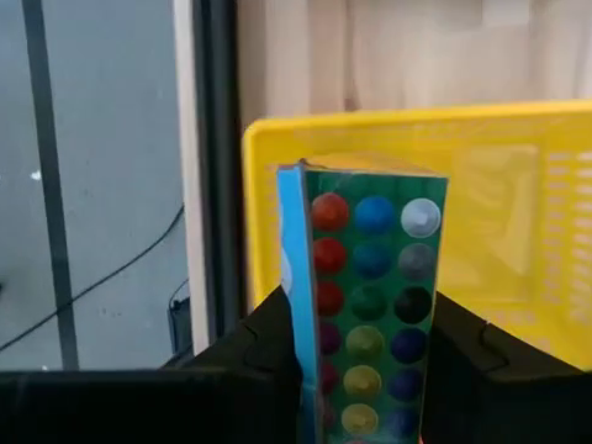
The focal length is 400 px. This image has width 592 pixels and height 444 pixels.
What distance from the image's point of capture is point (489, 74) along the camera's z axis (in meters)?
0.201

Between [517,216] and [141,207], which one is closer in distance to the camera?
[517,216]

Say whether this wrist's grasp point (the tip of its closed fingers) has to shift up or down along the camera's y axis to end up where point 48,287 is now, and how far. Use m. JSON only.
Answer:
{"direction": "down", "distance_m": 0.208}

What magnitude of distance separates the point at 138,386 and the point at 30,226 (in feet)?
5.337

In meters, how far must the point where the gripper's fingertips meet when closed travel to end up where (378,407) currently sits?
0.036

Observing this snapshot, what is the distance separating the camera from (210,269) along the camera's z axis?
24.6cm

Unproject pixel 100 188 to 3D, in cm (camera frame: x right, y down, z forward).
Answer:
(-61.4, -10.7, 128.9)

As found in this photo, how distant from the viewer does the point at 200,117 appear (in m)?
0.230

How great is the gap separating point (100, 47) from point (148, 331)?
885 mm

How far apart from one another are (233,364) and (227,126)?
0.185 metres

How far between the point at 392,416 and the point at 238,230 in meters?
0.179

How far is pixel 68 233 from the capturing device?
1353 mm

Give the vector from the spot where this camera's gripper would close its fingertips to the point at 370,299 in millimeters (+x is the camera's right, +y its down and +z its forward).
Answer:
(-2, -6, -36)

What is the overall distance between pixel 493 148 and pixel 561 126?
1.70 inches

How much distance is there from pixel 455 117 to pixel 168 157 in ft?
3.748

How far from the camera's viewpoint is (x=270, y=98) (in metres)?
0.237

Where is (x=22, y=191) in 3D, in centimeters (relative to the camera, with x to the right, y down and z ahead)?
(-91.9, -10.2, 138.7)

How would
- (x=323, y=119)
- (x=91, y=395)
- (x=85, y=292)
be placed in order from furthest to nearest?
(x=85, y=292), (x=323, y=119), (x=91, y=395)

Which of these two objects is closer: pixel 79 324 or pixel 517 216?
pixel 517 216

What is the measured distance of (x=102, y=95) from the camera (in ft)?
4.073

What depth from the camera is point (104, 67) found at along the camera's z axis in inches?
48.30

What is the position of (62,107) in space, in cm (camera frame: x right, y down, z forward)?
(-73.5, -36.0, 129.3)

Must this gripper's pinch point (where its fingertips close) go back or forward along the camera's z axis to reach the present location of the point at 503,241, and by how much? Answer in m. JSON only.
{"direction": "forward", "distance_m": 0.101}

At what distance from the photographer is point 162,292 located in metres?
1.267

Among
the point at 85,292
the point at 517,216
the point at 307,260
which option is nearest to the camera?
the point at 307,260

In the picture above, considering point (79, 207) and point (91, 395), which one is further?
point (79, 207)

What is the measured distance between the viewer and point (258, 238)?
189 millimetres
